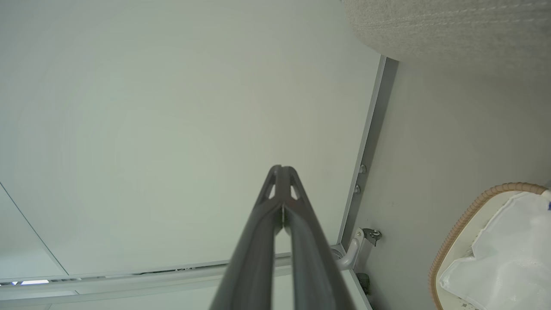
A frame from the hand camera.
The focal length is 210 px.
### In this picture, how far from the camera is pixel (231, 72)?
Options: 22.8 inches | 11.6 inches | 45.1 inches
22.8 inches

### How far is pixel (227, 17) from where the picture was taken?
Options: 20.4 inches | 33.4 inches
20.4 inches

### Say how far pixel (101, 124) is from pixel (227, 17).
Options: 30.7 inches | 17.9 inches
17.9 inches

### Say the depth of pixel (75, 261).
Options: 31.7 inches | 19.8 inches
31.7 inches

